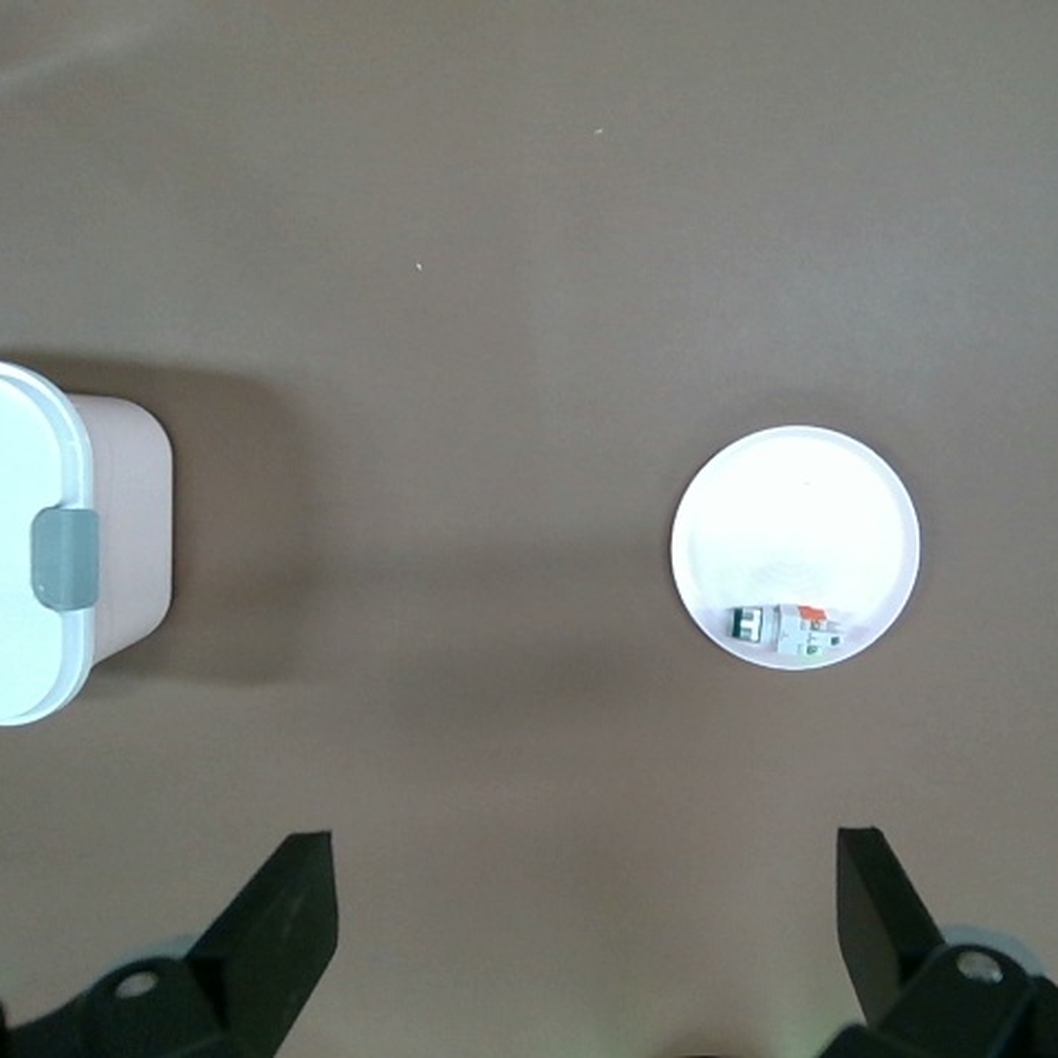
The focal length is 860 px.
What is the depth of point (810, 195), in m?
0.622
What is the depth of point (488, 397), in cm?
66.0
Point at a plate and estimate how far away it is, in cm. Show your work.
Pixel: (796, 519)
Edges: (673, 547), (918, 547)
Span in pixels = 918 - 673 = 245 px
Actual span: about 18.4 cm
Depth = focal length * actual span / span in pixels = 860 * 18.4 / 245 = 64.6 cm
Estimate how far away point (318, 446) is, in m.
0.674
